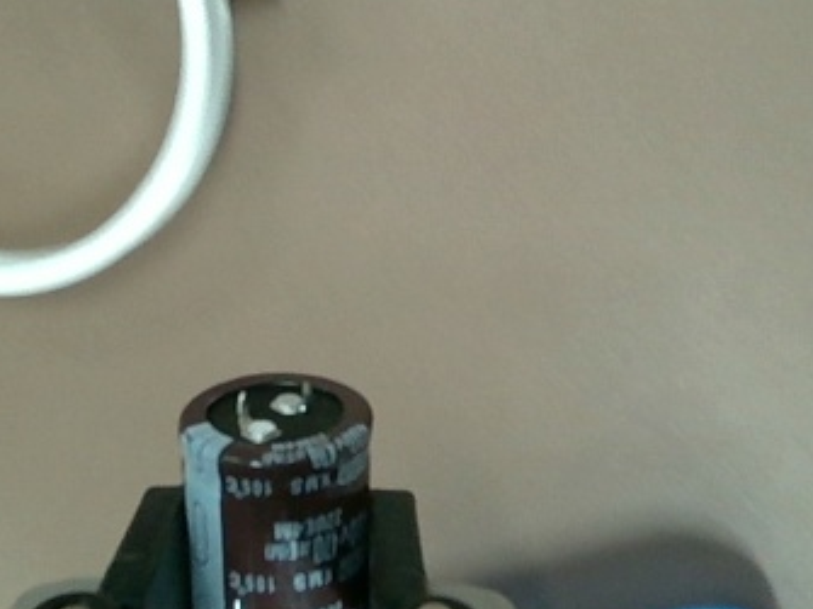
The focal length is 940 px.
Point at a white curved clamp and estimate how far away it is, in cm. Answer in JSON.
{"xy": [13, 263], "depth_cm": 32.6}
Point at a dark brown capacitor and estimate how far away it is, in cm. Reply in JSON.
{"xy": [277, 476], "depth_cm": 13.4}
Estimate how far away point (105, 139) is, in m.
0.329
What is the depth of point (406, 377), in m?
0.329
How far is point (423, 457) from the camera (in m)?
0.333
